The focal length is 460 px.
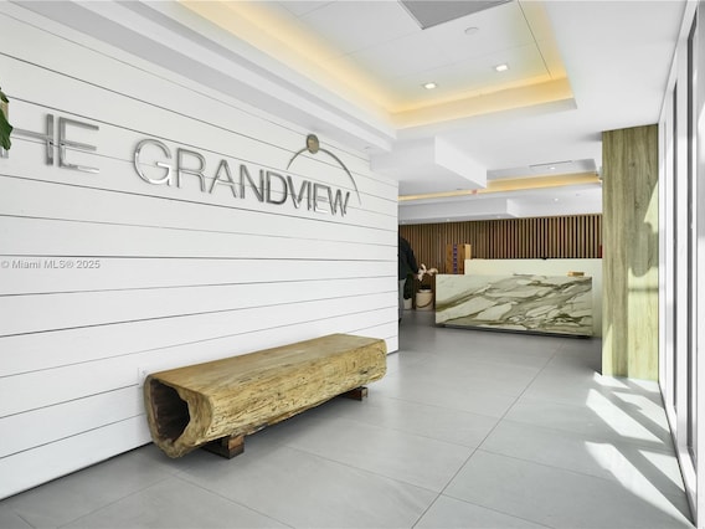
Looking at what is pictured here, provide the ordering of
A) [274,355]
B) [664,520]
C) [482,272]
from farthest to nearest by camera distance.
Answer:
1. [482,272]
2. [274,355]
3. [664,520]

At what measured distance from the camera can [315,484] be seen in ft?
8.46

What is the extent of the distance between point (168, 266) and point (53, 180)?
91 cm

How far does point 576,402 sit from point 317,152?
3.45m

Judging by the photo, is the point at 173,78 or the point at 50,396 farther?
the point at 173,78

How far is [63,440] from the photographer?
2.64 metres

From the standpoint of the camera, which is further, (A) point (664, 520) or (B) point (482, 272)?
(B) point (482, 272)

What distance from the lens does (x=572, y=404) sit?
4.05 meters

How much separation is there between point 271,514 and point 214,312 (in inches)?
68.5

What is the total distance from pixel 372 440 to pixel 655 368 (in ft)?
11.2

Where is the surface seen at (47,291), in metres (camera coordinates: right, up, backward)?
(-1.75, -0.15, -2.58)

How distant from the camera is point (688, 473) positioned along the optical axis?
2.60 metres

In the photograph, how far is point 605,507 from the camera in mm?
2387

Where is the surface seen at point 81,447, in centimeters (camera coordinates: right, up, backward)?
(-164, -111, -272)

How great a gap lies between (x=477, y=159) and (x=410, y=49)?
302cm

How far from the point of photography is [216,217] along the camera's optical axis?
3.65 m

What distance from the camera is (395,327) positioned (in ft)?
21.4

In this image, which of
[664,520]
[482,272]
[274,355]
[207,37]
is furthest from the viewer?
[482,272]

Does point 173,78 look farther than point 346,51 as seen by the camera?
No

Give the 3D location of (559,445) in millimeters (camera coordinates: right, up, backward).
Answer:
(1394, -1221, -3155)

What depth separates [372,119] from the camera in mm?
4998

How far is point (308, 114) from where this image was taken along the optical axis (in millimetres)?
4321

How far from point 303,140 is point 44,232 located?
270 cm
